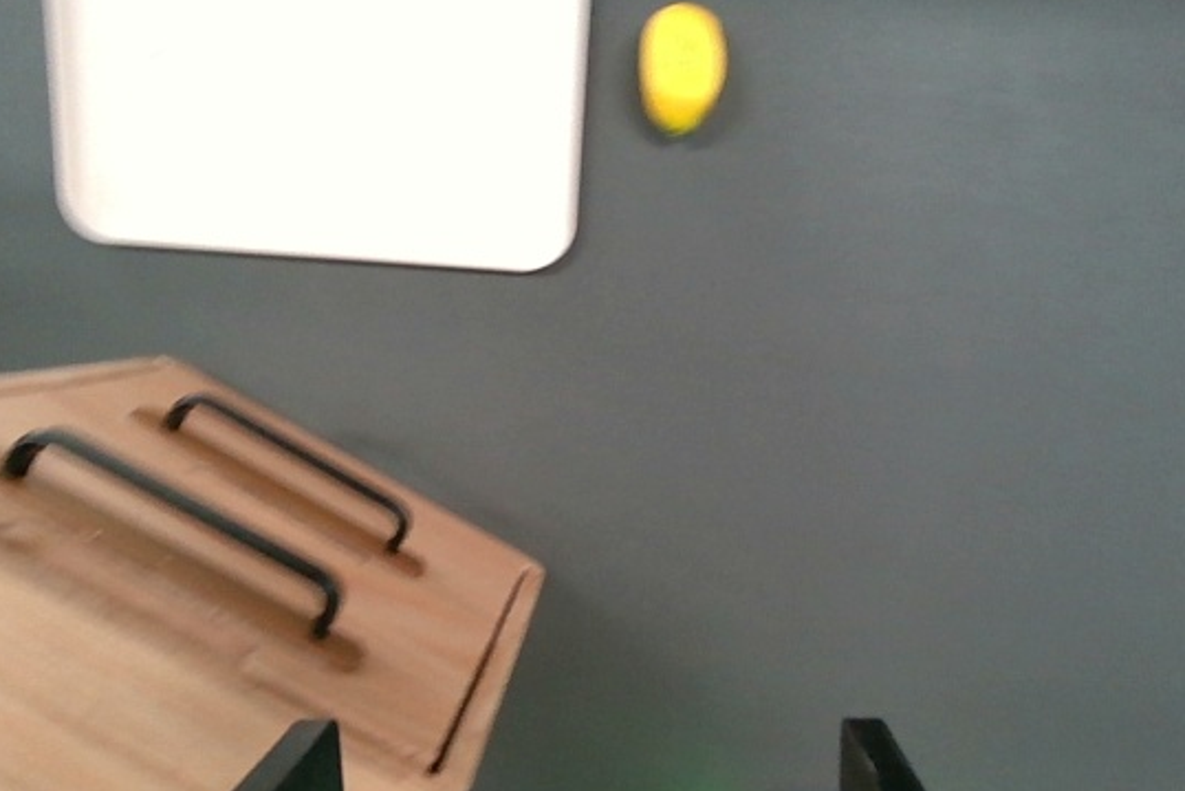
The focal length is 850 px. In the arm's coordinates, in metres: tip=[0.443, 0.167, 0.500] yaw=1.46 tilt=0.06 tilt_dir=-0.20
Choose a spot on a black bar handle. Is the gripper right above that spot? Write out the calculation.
Black bar handle: at (31, 443)
Where the gripper would land: (629, 389)
Gap right in the image ~ -0.273 m
Gap up in the image ~ 0.015 m (measured in the arm's xy plane; from this camera angle, the point appears below the landing spot)
Image right, in the arm's axes = (cos(yaw), sin(yaw)) = (cos(1.46), sin(1.46)) = (0.111, 0.994)
Image up, in the arm's axes = (-sin(yaw), cos(yaw)) = (-0.994, 0.111)
Move = gap right * image right + gap up * image up = -0.273 * (0.111, 0.994) + 0.015 * (-0.994, 0.111) = (-0.045, -0.270) m
Goal = tip + move = (0.443, 0.167) + (-0.045, -0.270) = (0.398, -0.103) m
Length of the move = sqrt((-0.045)**2 + (-0.270)**2) = 0.274 m
Lined up (within 0.02 m)? 0.274 >= 0.02, so no
